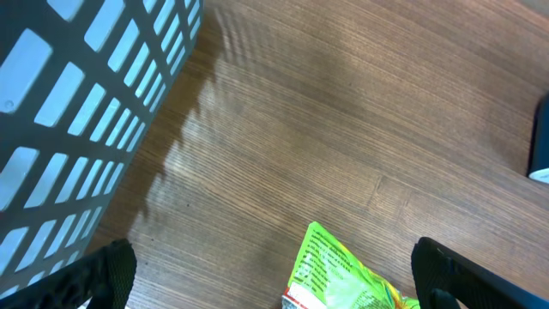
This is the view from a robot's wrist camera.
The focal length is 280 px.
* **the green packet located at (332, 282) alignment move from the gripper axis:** Right 2 in / down 6 in.
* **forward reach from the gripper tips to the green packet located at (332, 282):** 4 in.
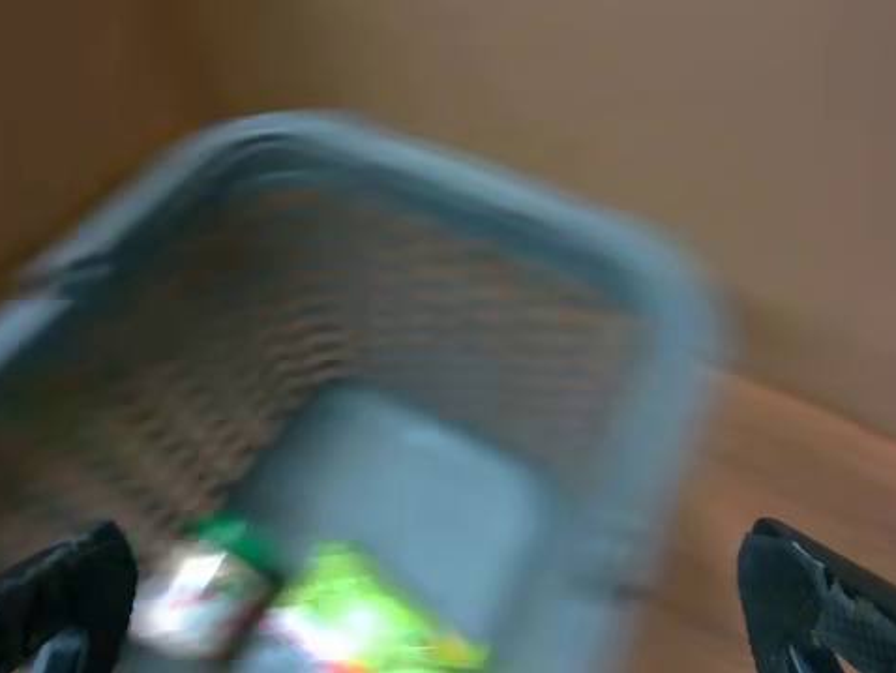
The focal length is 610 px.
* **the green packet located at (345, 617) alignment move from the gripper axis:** Left 3 in / down 12 in.
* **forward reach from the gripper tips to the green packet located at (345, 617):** 9 in.
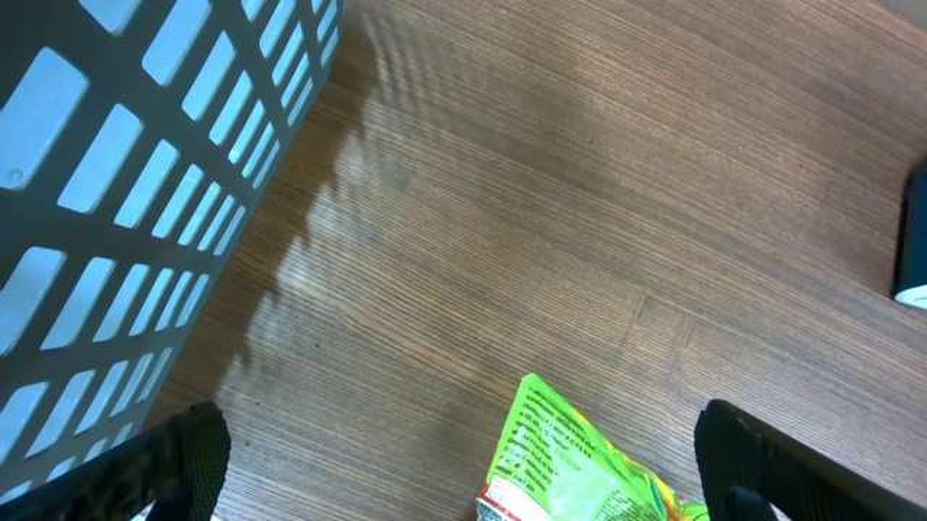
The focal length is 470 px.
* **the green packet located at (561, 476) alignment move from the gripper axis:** Right 2 in / down 6 in.
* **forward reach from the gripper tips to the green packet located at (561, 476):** 4 in.
